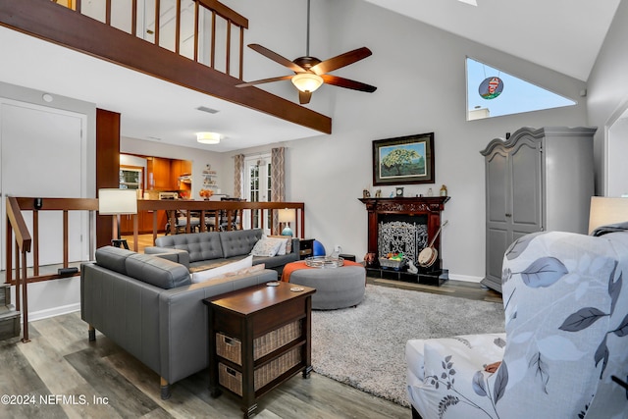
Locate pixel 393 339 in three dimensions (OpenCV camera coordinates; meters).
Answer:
(0.70, 1.14, 2.86)

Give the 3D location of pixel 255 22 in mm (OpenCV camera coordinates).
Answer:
(-923, -2963, 5148)

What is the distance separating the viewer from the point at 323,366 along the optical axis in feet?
7.84

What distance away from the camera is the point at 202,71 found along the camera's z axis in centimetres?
412

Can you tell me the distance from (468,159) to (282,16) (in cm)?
393

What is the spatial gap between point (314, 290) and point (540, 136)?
323 centimetres

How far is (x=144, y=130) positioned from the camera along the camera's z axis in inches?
246

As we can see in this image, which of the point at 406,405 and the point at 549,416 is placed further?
the point at 406,405

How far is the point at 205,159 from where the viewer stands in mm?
8414

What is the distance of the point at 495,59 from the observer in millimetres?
4793

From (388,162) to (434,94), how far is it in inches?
51.6

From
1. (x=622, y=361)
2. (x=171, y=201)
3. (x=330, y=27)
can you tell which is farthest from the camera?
(x=330, y=27)

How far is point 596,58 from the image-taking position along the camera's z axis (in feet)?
11.1

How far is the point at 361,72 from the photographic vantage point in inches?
243

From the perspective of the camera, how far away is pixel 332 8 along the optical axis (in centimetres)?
658

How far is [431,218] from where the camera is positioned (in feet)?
17.2

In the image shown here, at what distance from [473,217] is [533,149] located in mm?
1465

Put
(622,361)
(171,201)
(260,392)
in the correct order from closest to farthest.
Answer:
(622,361)
(260,392)
(171,201)

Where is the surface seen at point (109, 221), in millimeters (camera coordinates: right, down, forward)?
(-3210, 185, 5109)

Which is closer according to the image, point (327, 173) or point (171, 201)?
point (171, 201)

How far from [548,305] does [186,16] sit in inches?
270

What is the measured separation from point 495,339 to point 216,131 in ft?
19.5

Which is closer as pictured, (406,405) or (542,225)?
(406,405)
